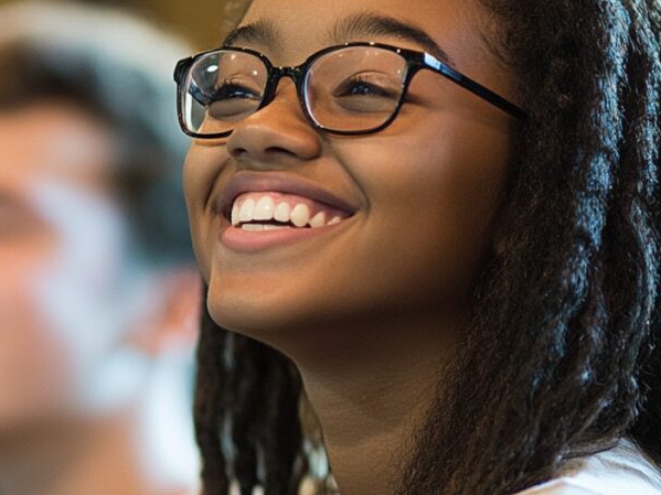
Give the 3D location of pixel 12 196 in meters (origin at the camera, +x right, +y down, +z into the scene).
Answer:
(-0.48, -0.08, 4.50)

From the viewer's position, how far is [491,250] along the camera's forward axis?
7.83 feet

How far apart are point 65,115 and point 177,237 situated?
0.26 metres

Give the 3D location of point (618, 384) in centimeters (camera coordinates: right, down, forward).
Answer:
(21, 10, 226)

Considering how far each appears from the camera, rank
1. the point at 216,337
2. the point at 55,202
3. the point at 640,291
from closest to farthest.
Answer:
the point at 640,291, the point at 216,337, the point at 55,202

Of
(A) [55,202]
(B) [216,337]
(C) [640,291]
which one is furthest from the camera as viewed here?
(A) [55,202]

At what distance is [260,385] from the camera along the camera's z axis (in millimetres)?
2909

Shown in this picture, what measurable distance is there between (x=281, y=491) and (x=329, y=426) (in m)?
0.40

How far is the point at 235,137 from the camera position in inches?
94.3

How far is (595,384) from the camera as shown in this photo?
224cm

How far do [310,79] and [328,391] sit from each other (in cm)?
27

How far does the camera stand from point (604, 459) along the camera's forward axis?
2.19m

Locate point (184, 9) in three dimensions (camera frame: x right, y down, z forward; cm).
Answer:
(-32, -53, 669)

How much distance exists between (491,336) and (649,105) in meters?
0.23

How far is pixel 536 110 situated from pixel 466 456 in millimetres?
286

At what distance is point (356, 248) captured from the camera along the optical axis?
7.53 feet

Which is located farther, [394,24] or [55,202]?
[55,202]

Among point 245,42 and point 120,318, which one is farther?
point 120,318

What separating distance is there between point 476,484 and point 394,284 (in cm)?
20

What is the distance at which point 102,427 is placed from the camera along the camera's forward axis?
451 cm

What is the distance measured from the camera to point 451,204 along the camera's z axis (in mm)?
2320

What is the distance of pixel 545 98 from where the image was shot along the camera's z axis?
232cm
